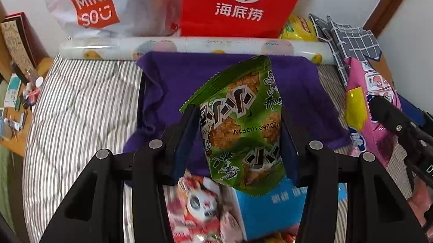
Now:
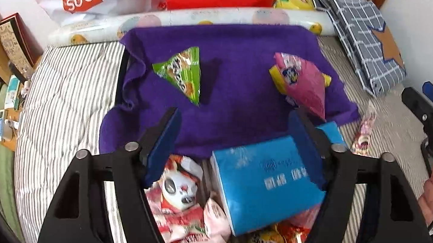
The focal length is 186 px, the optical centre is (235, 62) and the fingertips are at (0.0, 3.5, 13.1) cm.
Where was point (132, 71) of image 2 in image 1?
[150, 94]
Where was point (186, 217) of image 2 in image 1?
[206, 227]
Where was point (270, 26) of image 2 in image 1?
[276, 57]
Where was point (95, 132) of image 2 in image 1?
[113, 150]
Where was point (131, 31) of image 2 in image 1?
[147, 55]
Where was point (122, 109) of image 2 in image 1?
[144, 133]
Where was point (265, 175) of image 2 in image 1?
[272, 192]
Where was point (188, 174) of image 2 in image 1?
[209, 191]
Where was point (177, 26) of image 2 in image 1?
[192, 53]
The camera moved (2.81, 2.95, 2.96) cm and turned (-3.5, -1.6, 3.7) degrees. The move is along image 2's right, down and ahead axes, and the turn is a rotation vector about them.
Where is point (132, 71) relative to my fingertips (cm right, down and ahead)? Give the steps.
In image 1: (150, 94)
Lens distortion: too large to triangulate
Depth ≈ 23.8 cm
Right of the camera ≈ -14.9 cm
Down from the camera ≈ 1.3 cm
Offset = (right, down, depth) - fingertips = (-14.9, 1.3, 23.8) - (0.0, 3.5, 13.1) = (-14.9, -2.2, 10.7) cm
Between the fingers? no
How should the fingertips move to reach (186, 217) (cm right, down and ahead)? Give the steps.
In image 1: (206, 227)
Lens distortion: too large to triangulate
Depth ≈ 11.8 cm
Right of the camera ≈ -4.4 cm
Down from the camera ≈ 14.0 cm
Offset = (right, down, depth) - fingertips = (-4.4, 14.0, 11.8) - (0.0, 3.5, 13.1) = (-4.4, 10.5, -1.3) cm
Between the fingers? no
